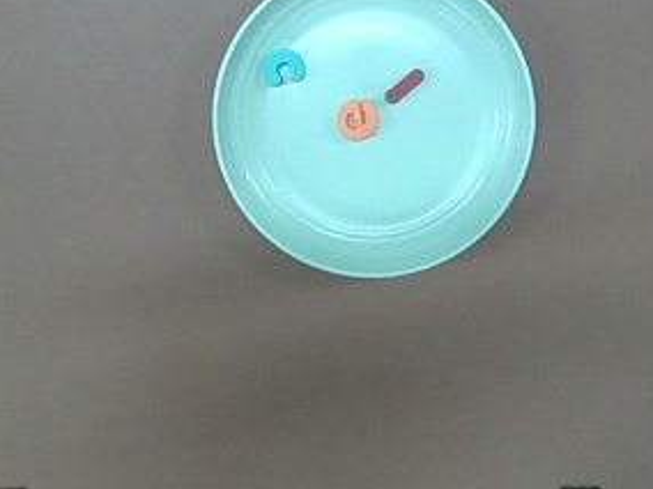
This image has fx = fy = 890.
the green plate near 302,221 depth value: 0.57 m
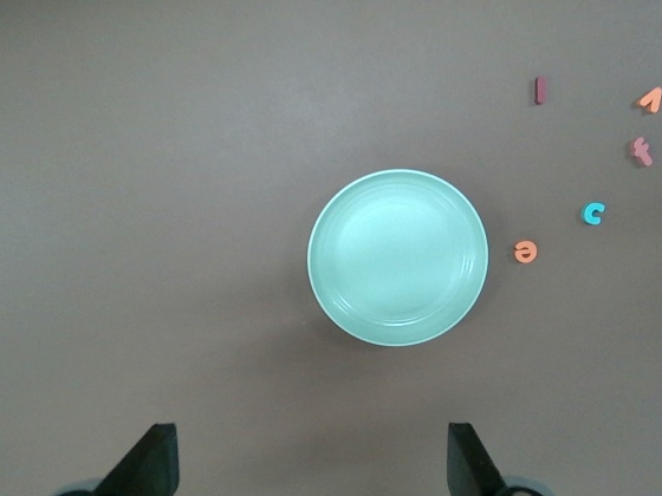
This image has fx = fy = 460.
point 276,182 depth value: 0.51 m
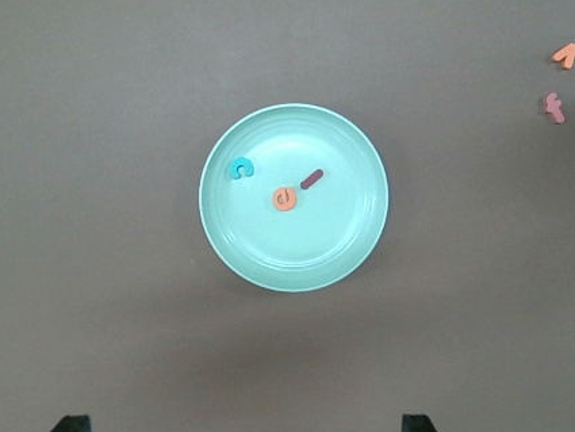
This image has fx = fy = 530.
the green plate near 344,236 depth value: 0.57 m
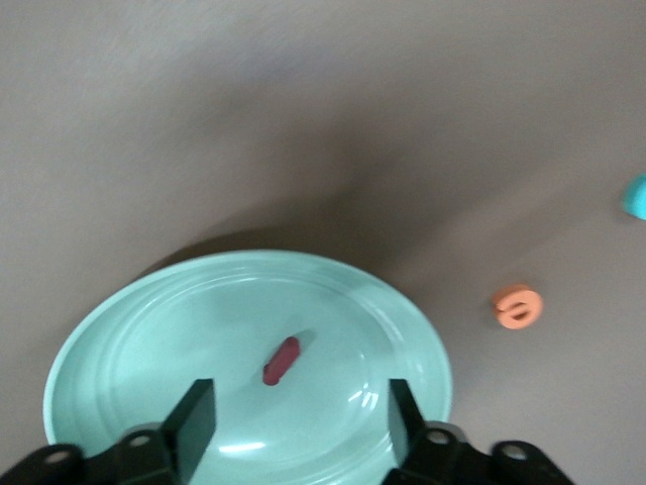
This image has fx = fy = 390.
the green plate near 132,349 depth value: 0.19 m
